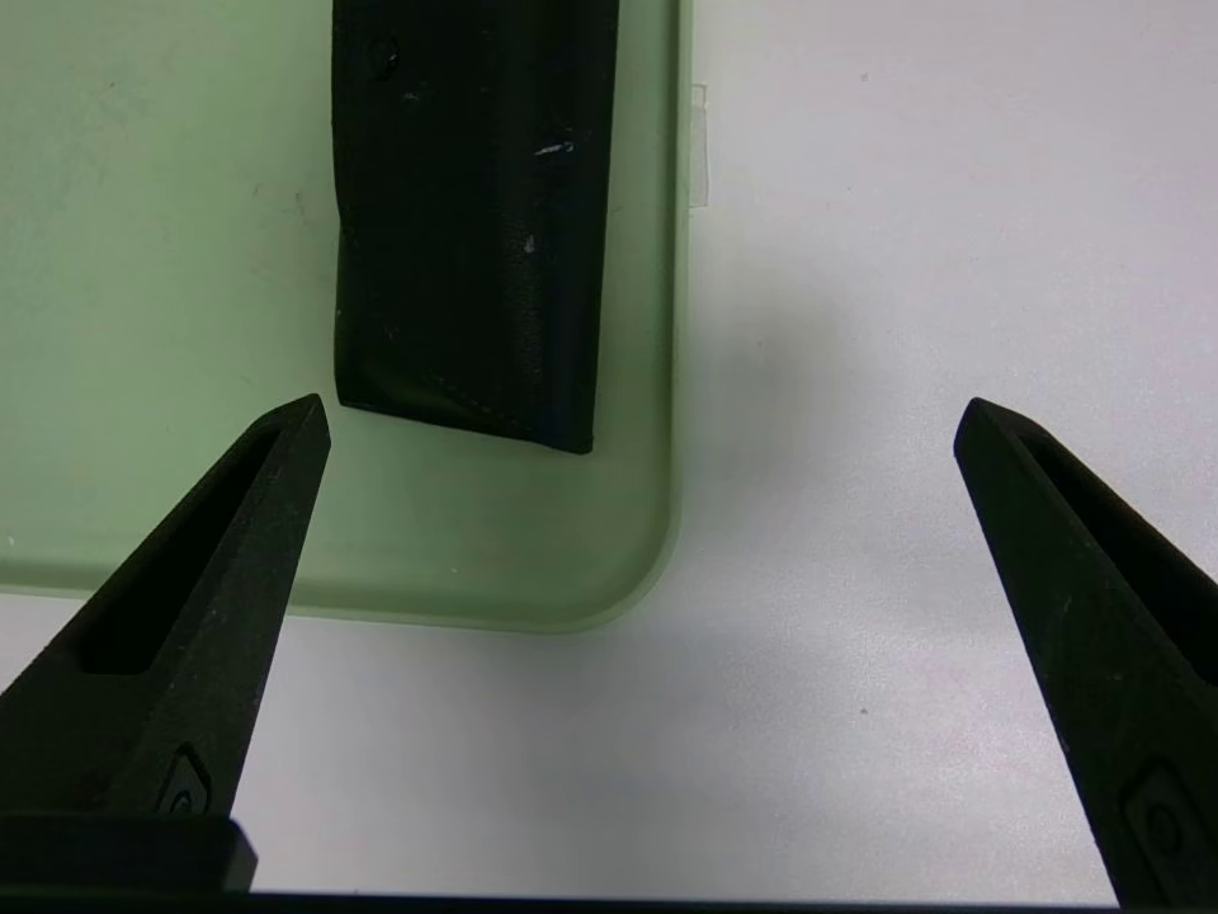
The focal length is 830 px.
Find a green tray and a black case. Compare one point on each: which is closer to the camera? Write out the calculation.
Green tray: at (46, 205), depth: about 24.7 cm
Black case: at (468, 78), depth: about 17.9 cm
Compare the depths: 17.9 < 24.7
Answer: black case
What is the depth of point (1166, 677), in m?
0.07
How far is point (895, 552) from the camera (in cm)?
20.6
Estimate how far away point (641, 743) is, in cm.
22.4
